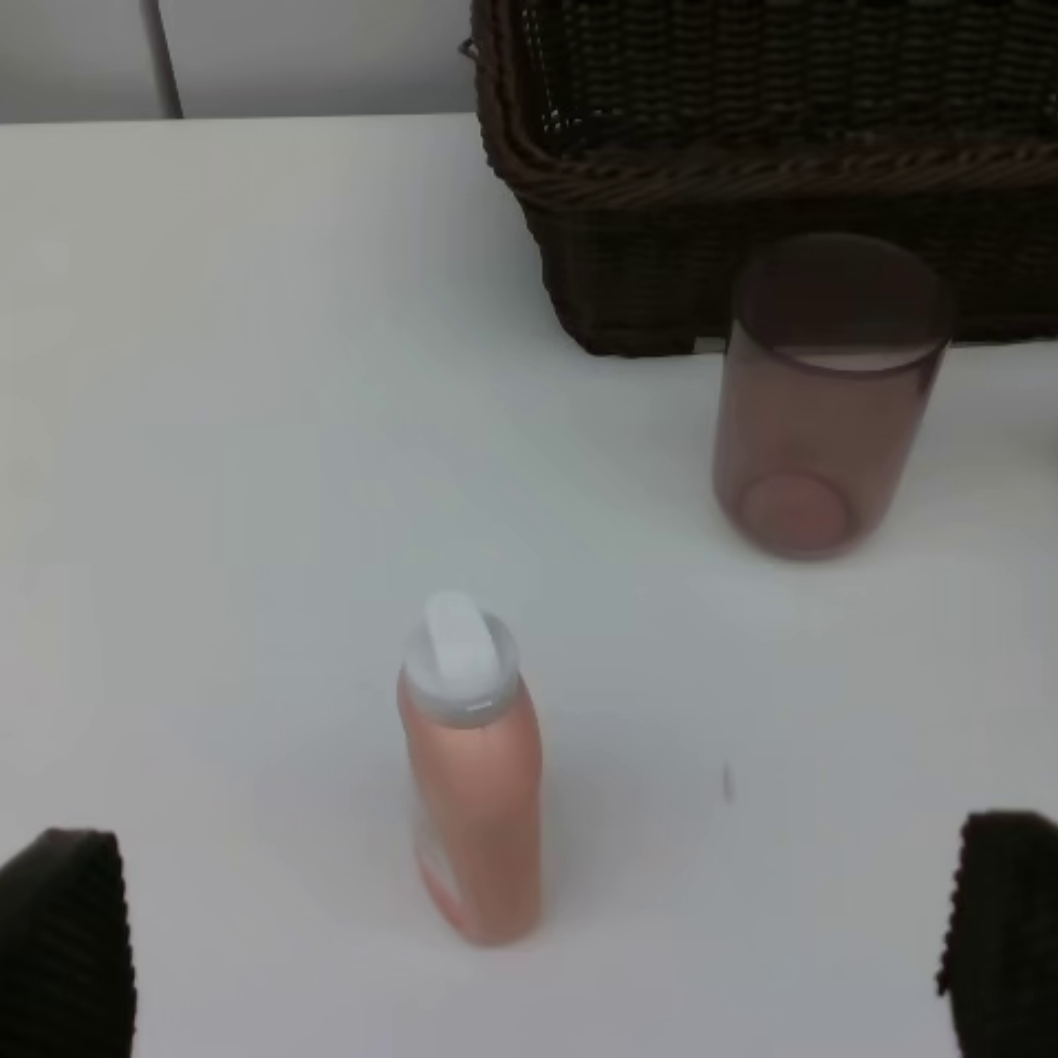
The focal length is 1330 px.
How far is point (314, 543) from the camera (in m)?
0.481
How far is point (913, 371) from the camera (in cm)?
39.8
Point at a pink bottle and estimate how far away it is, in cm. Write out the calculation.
Position in the image: (474, 796)
Edges: (410, 775), (542, 760)
Span in pixels = √((542 − 410)² + (775 − 760)²) = 133 px
Actual span ≈ 3.5 cm
Distance from the camera = focal length × actual span ÷ span in pixels = 1330 × 3.5 ÷ 133 = 35.0 cm
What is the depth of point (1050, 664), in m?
0.441
